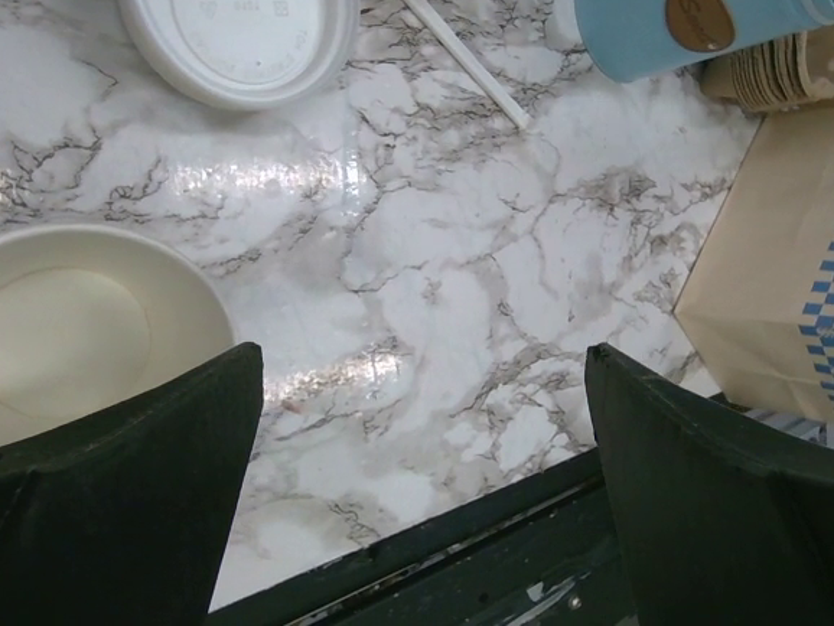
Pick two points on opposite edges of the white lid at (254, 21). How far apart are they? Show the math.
Real size ≈ 9.4 cm
Edge pixels: (124, 21), (358, 21)
Size in the image = 358 - 124 = 234 px
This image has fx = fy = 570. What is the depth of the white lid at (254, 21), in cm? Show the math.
Distance = focal length · real size / size in the image = 570 · 9.4 / 234 = 22.9 cm
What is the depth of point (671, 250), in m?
0.506
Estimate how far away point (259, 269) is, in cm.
28.1
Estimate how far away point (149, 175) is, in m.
0.249
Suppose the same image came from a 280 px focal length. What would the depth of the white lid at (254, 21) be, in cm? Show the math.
Distance = focal length · real size / size in the image = 280 · 9.4 / 234 = 11.2 cm
